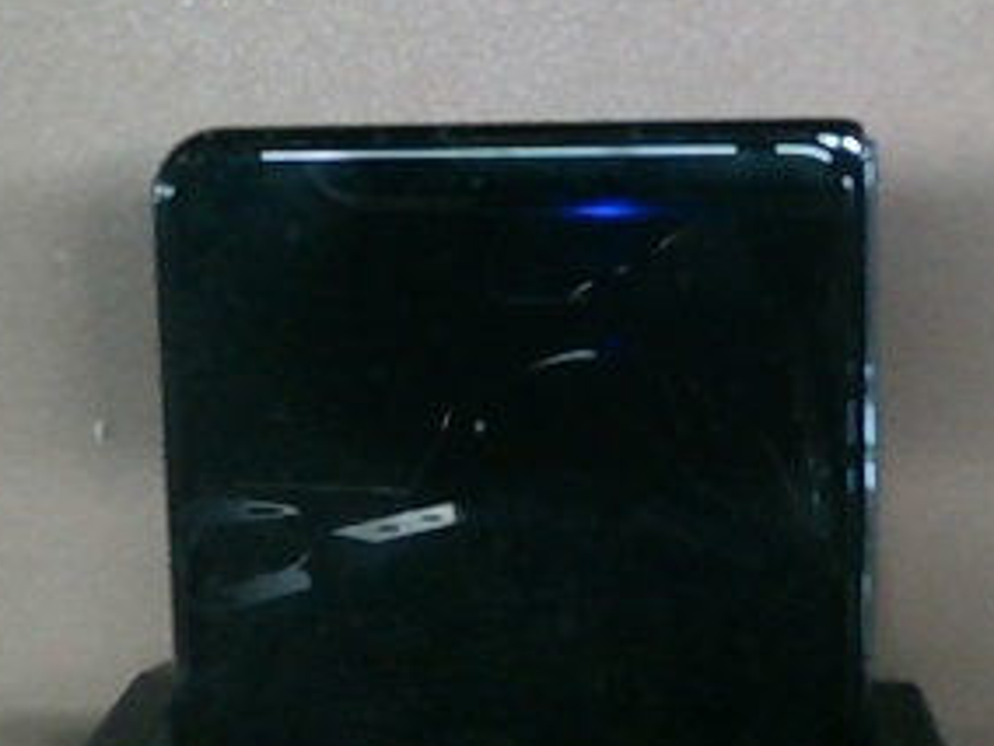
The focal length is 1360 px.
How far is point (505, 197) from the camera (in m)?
0.129
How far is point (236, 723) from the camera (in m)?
0.134
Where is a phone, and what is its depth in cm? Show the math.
Position in the image: (523, 394)
Edges: (176, 606), (866, 594)
Size in pixels = sqrt((866 - 176)**2 + (606 - 594)**2) = 690 px
Actual size ~ 6.8 cm
Distance from the camera = focal length * actual size / size in pixels = 1360 * 6.8 / 690 = 13.4 cm
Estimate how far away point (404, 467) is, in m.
0.131
